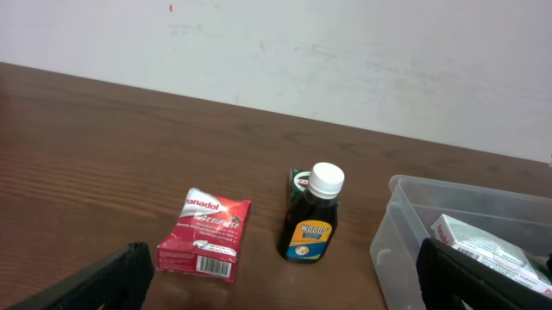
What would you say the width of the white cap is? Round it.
3 cm

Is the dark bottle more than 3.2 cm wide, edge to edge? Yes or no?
yes

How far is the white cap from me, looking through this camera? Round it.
25 cm

